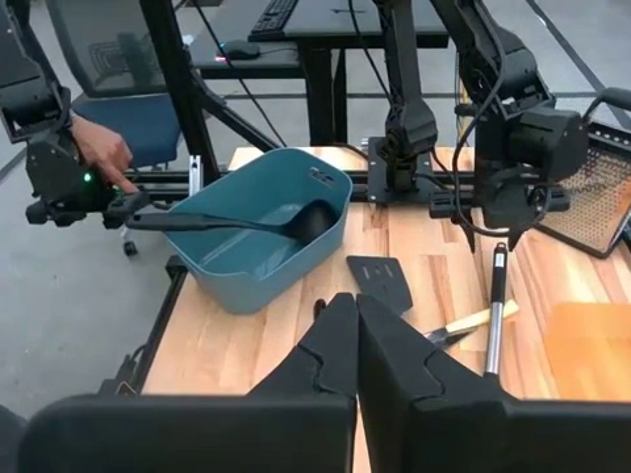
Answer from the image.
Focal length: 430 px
farther one between the spot at (45, 133) and the spot at (0, 358): The spot at (0, 358)
farther one between the spot at (133, 288) and the spot at (229, 170): The spot at (133, 288)
farther one between the spot at (318, 68) and the spot at (512, 294): The spot at (318, 68)
the spot at (313, 133) depth estimate: 51.6 inches
real distance the spot at (133, 288) to the spot at (313, 133): 41.5 inches
